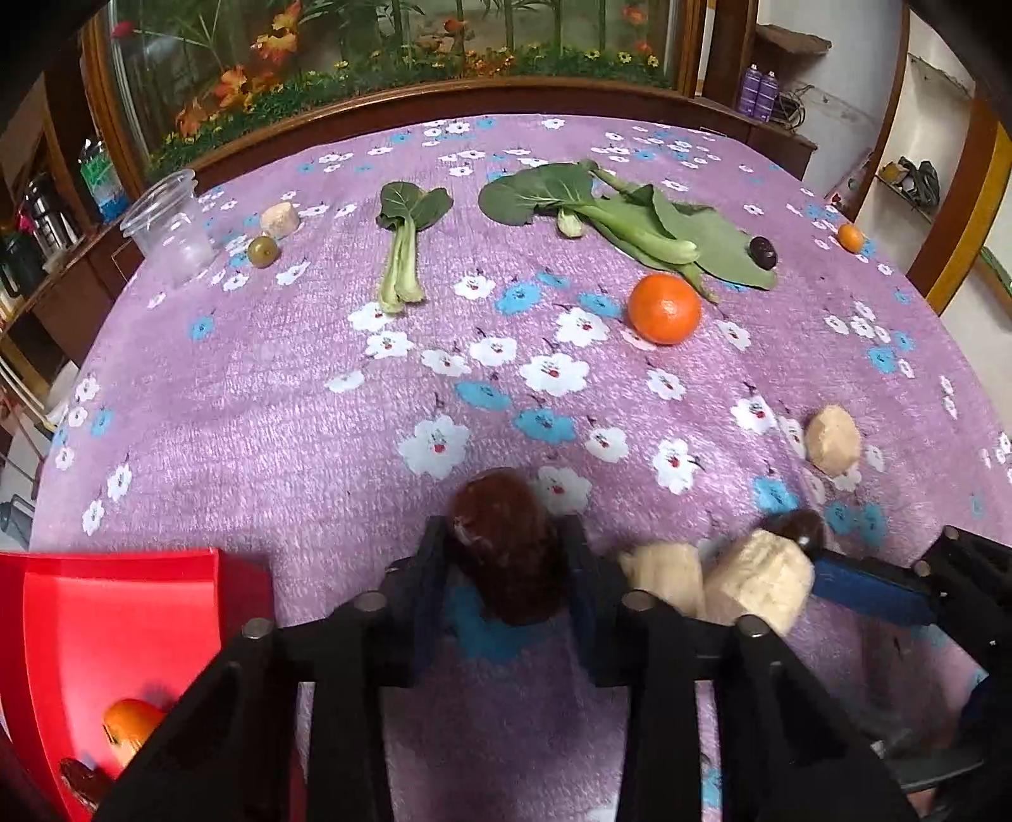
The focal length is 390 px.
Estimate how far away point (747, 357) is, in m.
0.167
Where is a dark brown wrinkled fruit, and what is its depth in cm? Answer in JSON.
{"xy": [504, 543], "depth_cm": 10.0}
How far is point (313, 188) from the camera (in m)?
0.297
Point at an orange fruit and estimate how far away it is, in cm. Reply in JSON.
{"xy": [665, 309], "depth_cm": 15.5}
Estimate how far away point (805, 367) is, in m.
0.167
